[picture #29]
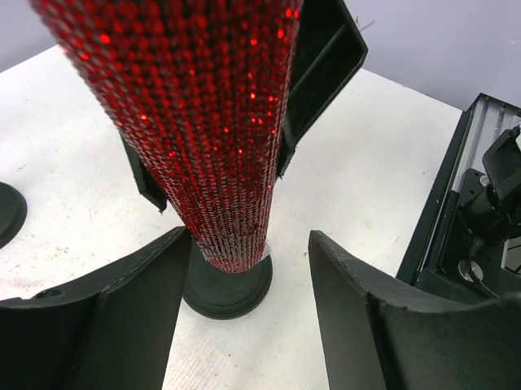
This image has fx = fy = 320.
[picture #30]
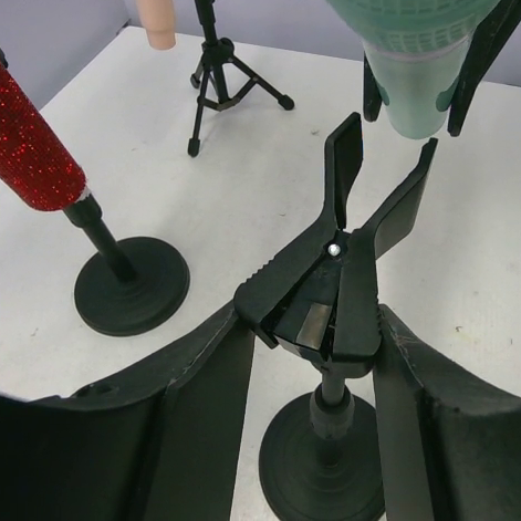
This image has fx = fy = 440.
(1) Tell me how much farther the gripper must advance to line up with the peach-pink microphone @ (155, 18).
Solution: About 0.330 m
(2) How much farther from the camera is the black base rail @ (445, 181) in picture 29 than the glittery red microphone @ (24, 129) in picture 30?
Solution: 0.260 m
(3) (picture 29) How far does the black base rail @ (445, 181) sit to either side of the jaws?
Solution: 0.286 m right
